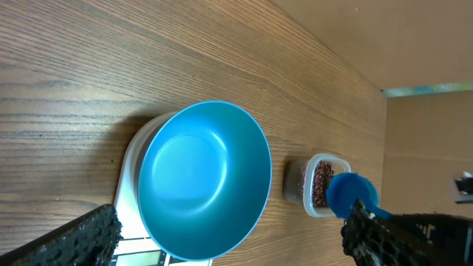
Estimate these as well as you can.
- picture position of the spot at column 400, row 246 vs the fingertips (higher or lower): lower
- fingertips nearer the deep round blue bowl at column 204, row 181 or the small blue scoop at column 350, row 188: the deep round blue bowl
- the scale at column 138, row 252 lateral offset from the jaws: 11.6 centimeters to the left
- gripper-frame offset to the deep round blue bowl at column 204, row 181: 4.3 centimeters to the left / 12.3 centimeters down / 18.4 centimeters forward
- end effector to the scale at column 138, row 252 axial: 12.0 centimeters
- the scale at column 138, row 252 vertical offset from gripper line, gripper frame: 17.8 centimeters down
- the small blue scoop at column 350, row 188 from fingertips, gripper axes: 21.4 centimeters to the right / 21.9 centimeters down / 29.0 centimeters forward
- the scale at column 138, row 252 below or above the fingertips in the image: below
